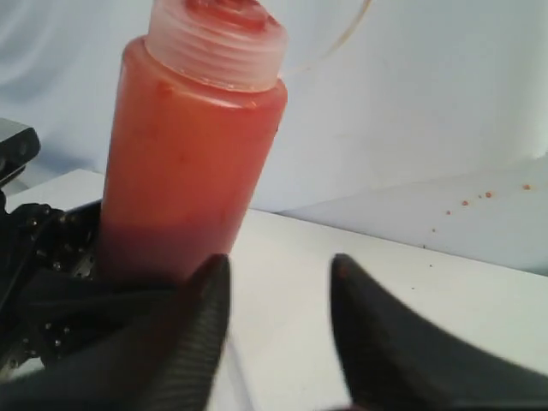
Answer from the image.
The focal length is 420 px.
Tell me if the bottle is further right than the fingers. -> No
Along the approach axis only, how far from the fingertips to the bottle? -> 0.014 m
